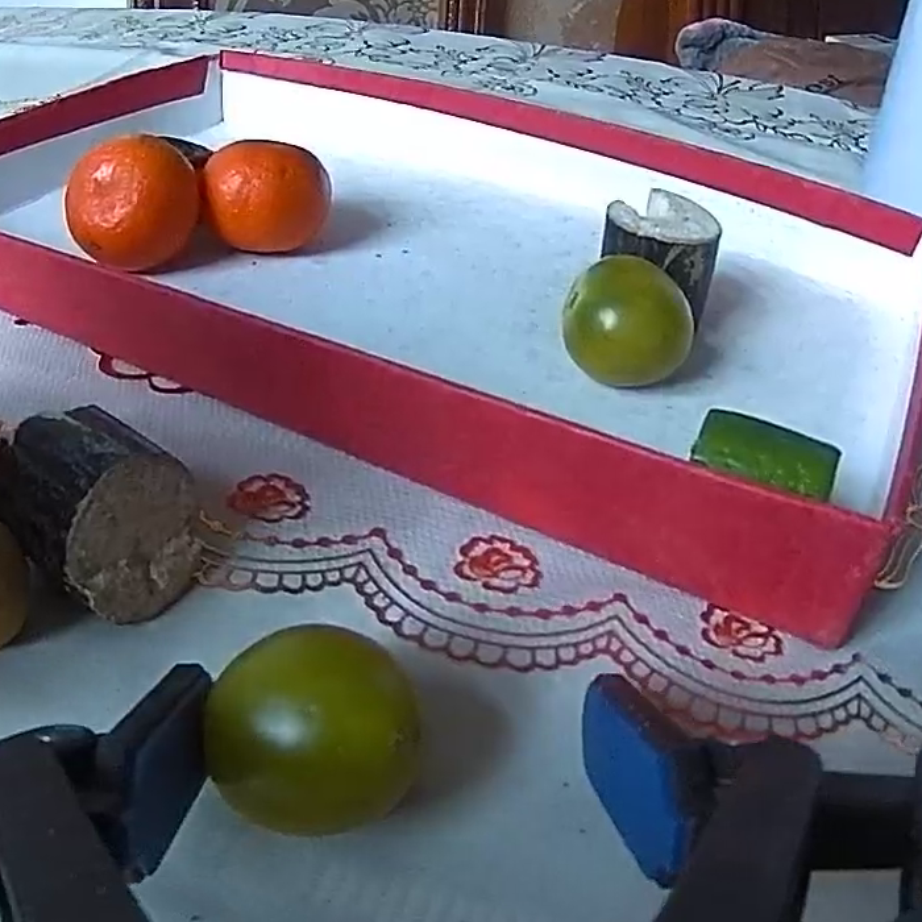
Pushing the green fruit near 310,721 to the green cut chunk moves it, in depth from the camera, farther
In this shot, the vertical image direction of the green fruit near 310,721 with respect to the green cut chunk is down.
The photo shows the green fruit near 310,721, relative to the green cut chunk, on the left.
